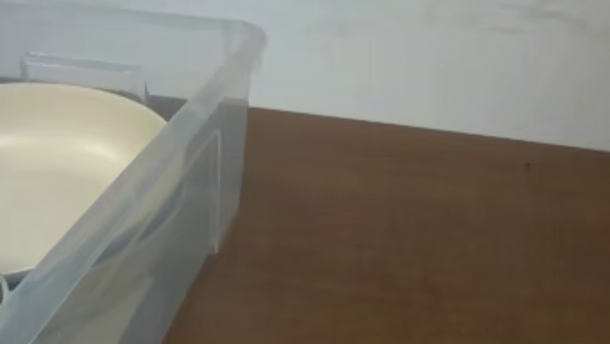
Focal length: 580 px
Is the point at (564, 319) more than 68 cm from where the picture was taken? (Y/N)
N
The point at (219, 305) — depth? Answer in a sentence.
From the lens, the point at (219, 305) is about 36.3 cm away.
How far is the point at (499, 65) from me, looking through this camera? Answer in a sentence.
The range from the camera to the point at (499, 65) is 57.1 cm.
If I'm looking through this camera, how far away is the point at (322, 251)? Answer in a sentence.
The range from the camera to the point at (322, 251) is 41.6 cm.
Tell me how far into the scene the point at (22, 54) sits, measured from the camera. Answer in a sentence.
Looking through the camera, the point at (22, 54) is about 43.2 cm away.
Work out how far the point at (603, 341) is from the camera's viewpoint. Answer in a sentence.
The point at (603, 341) has a depth from the camera of 34.3 cm.
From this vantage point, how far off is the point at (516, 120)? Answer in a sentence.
From where the picture was taken, the point at (516, 120) is about 59.3 cm away.
